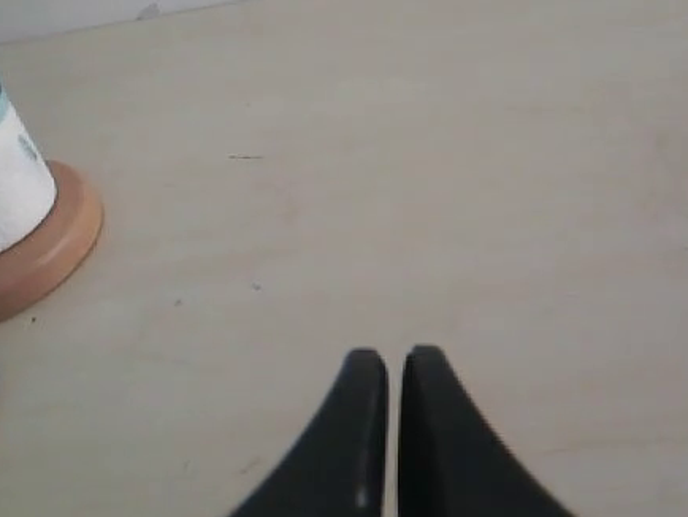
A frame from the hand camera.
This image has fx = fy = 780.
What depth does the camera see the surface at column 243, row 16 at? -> approx. 0.637 m
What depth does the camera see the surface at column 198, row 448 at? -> approx. 0.327 m
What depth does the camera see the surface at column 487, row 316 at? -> approx. 0.342 m
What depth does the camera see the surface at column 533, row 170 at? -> approx. 0.407 m
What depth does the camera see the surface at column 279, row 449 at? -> approx. 0.317 m
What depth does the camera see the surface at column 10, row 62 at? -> approx. 0.668 m
